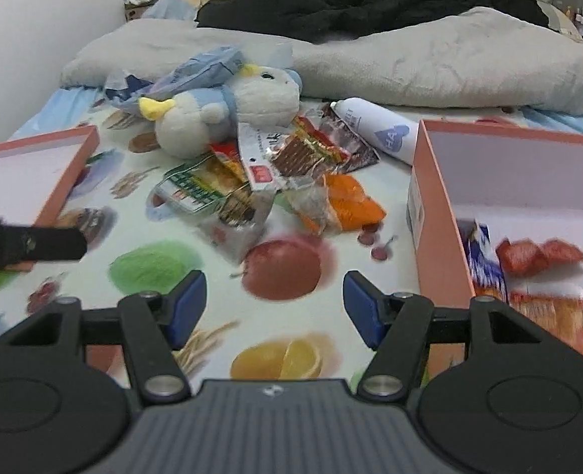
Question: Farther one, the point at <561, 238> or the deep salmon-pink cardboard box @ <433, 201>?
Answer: point at <561, 238>

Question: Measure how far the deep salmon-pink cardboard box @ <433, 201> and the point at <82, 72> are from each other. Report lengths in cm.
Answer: 89

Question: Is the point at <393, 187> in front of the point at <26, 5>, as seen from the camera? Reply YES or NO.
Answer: YES.

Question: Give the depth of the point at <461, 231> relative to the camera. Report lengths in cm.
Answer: 32

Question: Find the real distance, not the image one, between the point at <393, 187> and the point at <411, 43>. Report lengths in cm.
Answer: 38

